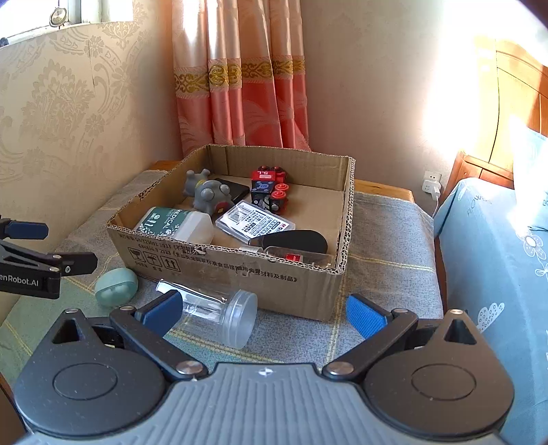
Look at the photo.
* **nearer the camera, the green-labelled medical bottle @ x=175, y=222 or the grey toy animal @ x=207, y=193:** the green-labelled medical bottle
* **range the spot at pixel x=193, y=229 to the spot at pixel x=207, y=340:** 4.6 inches
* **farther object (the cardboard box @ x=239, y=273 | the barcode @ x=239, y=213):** the barcode
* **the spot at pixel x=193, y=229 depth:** 10.5 inches
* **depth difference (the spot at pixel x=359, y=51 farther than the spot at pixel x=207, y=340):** 21.0 inches
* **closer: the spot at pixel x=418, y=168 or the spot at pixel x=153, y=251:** the spot at pixel x=153, y=251
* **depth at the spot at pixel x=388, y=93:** 33.0 inches
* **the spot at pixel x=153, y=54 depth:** 17.2 inches
